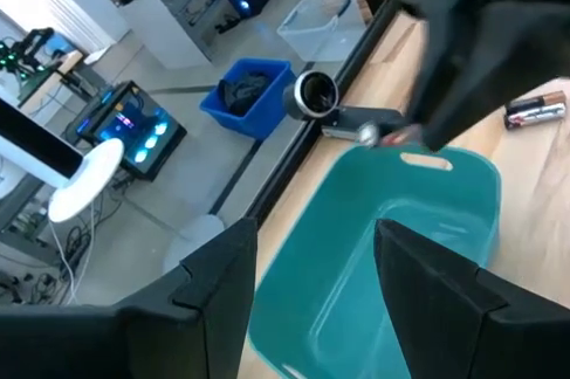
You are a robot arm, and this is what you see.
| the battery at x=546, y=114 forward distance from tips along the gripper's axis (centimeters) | 25 |
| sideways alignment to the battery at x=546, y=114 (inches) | right: 9 |
